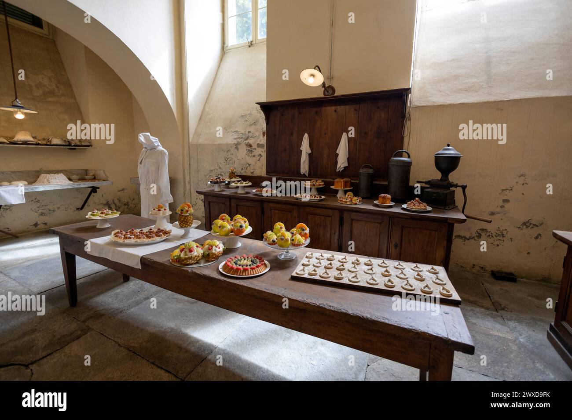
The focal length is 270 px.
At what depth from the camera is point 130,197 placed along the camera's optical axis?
25.5 feet

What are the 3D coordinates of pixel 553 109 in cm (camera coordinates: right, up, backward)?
(353, 133, -362)

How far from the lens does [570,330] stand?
2.39 meters

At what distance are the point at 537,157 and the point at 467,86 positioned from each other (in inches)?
54.8

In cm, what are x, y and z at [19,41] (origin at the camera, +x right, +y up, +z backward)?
(-583, 370, -600)

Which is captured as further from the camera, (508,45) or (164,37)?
(164,37)

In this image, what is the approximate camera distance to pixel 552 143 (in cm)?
367

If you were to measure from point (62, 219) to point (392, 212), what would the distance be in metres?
7.36

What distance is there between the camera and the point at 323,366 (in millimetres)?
2305

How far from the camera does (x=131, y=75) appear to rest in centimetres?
572

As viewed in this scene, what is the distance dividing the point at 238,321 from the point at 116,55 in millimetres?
5547

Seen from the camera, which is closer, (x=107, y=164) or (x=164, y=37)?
(x=164, y=37)

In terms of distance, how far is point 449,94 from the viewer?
13.6 feet

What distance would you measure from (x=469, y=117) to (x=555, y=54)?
4.11 feet

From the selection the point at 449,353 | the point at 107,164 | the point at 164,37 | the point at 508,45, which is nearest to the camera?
the point at 449,353

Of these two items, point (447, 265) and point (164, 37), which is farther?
point (164, 37)

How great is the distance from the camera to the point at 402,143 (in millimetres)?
4422

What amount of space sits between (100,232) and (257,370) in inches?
85.1

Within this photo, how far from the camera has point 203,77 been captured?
21.9 feet

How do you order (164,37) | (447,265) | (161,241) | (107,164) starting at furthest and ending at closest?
(107,164)
(164,37)
(447,265)
(161,241)

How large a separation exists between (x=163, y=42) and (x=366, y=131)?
4724 millimetres

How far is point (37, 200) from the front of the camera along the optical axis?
607cm
